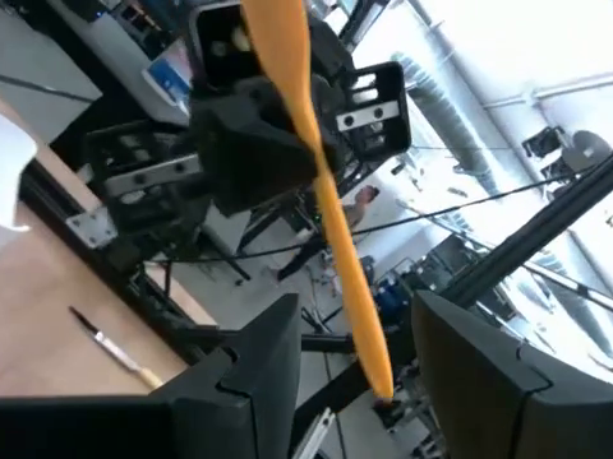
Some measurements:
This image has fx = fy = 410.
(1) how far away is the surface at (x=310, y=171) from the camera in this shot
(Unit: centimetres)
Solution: roughly 16.9 cm
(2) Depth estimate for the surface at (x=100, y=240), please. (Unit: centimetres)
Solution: roughly 57.5 cm
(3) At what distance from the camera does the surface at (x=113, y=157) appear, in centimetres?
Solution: roughly 21.6 cm
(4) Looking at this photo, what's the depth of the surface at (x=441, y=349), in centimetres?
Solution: roughly 8.5 cm
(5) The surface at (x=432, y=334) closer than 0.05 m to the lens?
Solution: no
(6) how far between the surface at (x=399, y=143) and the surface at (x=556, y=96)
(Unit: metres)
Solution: roughly 3.901 m
